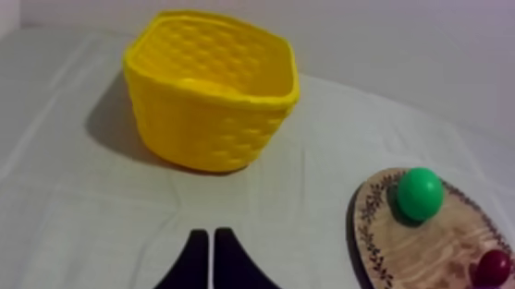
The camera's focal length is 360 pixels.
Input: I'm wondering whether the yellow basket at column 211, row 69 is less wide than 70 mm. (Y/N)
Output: N
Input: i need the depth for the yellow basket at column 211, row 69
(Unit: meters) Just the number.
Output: 0.543
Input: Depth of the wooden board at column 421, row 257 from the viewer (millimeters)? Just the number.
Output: 371
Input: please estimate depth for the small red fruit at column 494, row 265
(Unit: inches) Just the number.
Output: 13.0
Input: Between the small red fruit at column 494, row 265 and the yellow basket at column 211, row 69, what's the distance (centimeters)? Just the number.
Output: 50.0
